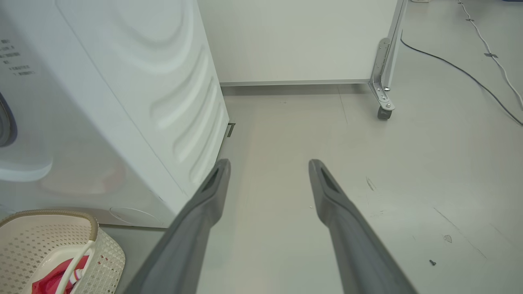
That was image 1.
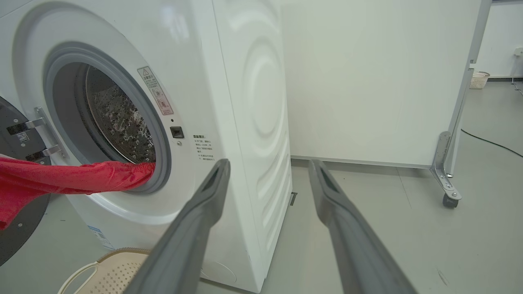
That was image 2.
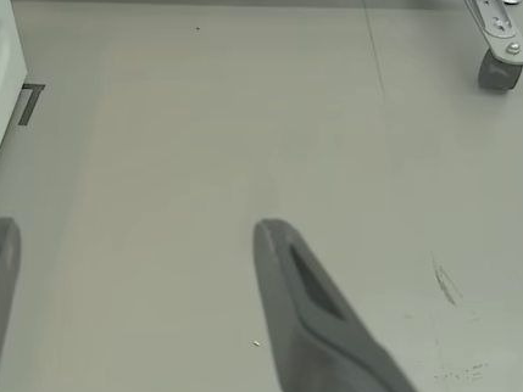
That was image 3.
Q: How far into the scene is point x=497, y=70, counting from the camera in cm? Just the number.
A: 83.2
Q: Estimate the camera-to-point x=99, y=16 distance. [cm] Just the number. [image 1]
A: 25.6
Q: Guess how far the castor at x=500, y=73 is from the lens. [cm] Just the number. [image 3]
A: 83.5
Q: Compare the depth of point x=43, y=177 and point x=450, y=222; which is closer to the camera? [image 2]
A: point x=43, y=177
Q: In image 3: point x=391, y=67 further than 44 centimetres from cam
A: Yes.
